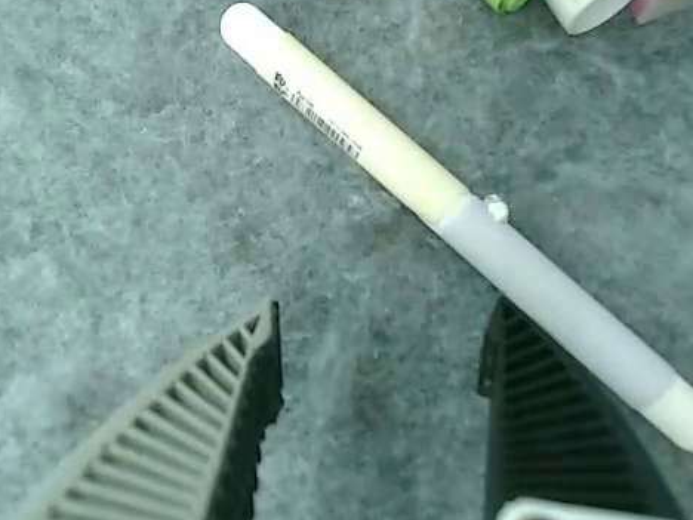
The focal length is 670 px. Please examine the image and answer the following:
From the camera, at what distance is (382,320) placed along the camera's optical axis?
15.2 cm

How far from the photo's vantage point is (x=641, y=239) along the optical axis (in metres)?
0.152

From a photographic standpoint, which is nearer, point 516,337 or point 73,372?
point 516,337

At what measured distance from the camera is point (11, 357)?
0.157 metres

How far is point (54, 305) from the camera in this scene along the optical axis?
6.23 inches

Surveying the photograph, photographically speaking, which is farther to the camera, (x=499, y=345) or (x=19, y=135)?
(x=19, y=135)

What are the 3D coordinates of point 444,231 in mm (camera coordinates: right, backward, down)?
(22, -148, -6)

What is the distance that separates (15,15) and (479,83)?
0.121 m

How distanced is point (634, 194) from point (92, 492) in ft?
0.419

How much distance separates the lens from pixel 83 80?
16.9 centimetres

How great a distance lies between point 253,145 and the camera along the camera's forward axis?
162 millimetres

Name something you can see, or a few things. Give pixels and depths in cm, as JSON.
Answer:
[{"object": "white pen", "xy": [468, 225], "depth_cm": 14.5}]

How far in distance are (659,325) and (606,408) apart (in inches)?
2.13

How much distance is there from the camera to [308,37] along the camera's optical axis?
16.6cm

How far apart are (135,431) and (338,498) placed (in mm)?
62

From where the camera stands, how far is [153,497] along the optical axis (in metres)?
0.086

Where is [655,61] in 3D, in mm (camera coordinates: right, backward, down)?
(74, -160, -48)
